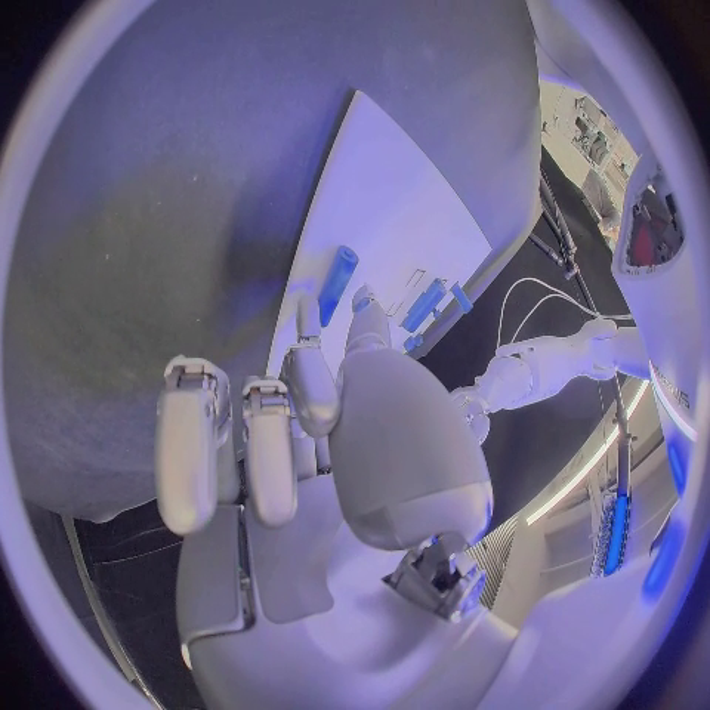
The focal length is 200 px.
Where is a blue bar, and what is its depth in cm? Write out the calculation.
Location: (429, 299)
Endpoints: (405, 329), (442, 282)
Apparent size = √((442 - 405)² + (329 - 282)²) = 60 px
Physical size ≈ 6.2 cm
Distance = focal length × physical size / apparent size = 200 × 6.2 / 60 = 20.7 cm
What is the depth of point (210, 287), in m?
0.09
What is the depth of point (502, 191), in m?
0.18
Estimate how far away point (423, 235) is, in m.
0.16
